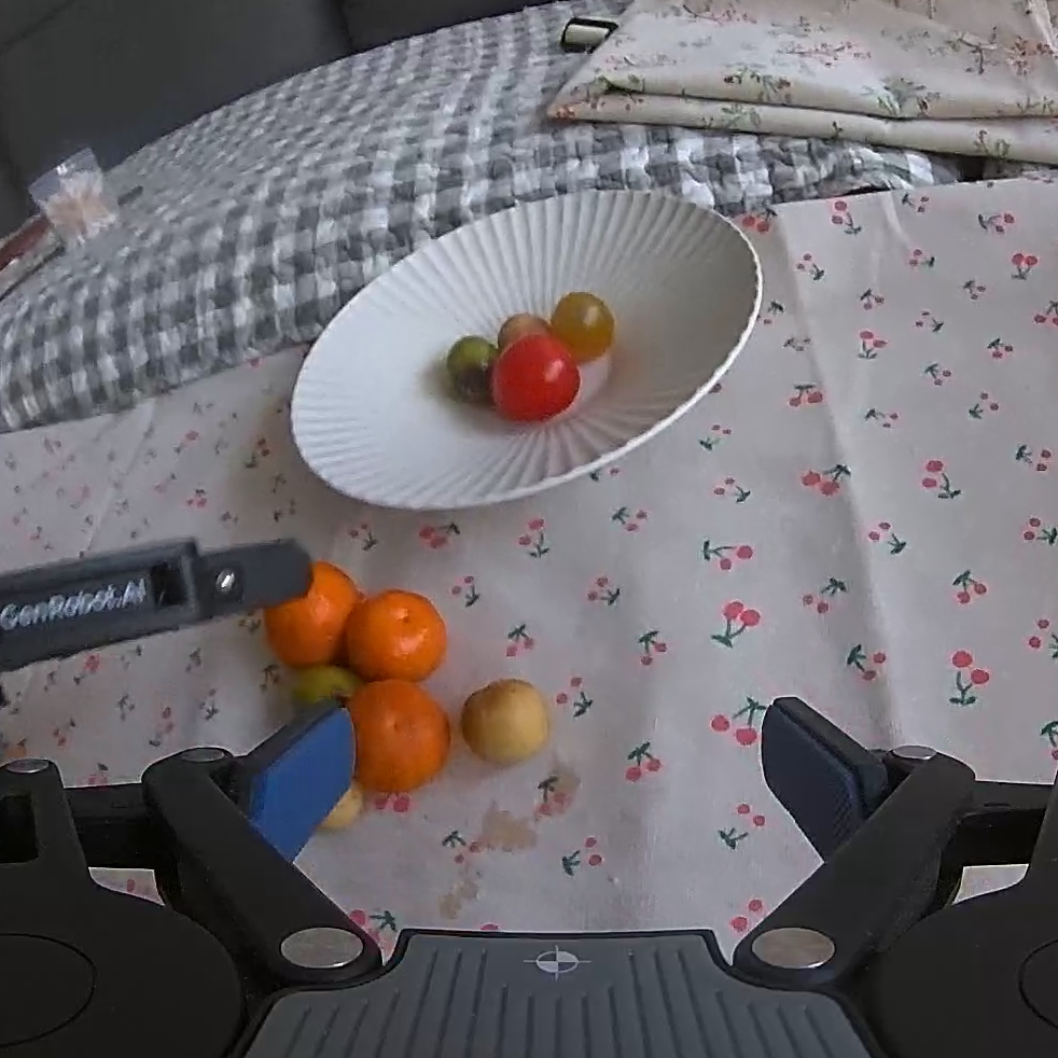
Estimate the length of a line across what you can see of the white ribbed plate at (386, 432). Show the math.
Actual size ~ 21.2 cm
Edge pixels: (301, 454), (750, 246)
Size in the image = sqrt((750 - 301)**2 + (454 - 246)**2) = 495 px
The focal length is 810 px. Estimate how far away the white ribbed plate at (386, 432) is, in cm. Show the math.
Depth = focal length * actual size / size in the image = 810 * 21.2 / 495 = 34.7 cm
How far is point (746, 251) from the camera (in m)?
0.325
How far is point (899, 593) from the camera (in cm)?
24.6
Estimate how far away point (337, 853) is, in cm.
24.6
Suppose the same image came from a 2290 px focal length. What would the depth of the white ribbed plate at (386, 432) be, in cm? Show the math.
Depth = focal length * actual size / size in the image = 2290 * 21.2 / 495 = 98.1 cm
